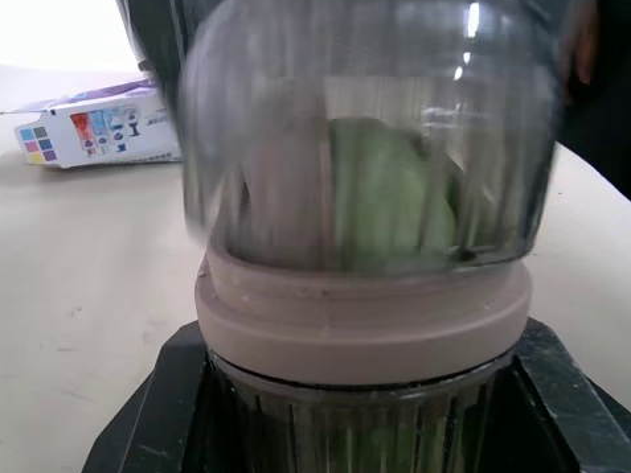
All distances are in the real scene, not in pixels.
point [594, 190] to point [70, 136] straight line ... 30 centimetres
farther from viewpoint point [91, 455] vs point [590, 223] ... Point [590, 223]
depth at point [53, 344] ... 18 centimetres
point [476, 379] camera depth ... 6 centimetres
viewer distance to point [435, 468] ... 6 centimetres
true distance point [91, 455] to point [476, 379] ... 5 centimetres
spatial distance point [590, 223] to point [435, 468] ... 21 centimetres
